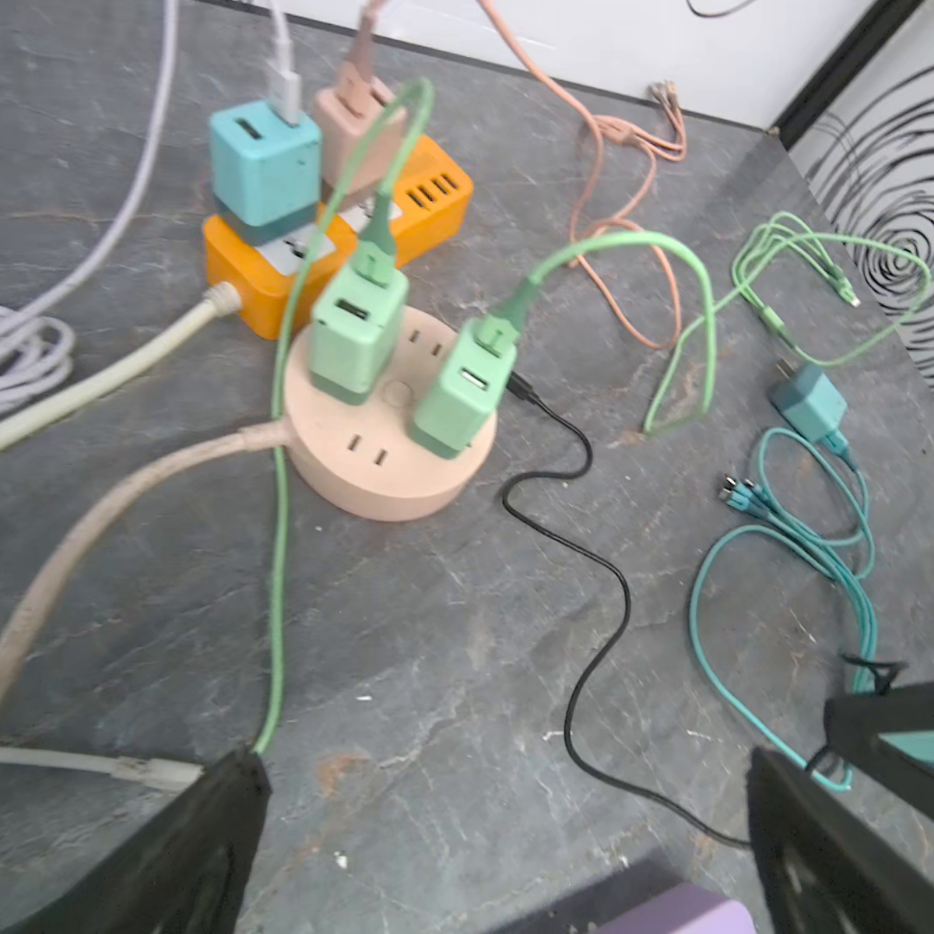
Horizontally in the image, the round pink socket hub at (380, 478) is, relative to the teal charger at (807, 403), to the left.
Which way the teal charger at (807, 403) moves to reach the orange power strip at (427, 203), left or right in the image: left.
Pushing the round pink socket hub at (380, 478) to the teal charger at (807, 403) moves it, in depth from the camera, farther
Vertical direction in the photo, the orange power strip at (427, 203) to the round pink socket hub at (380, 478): down.
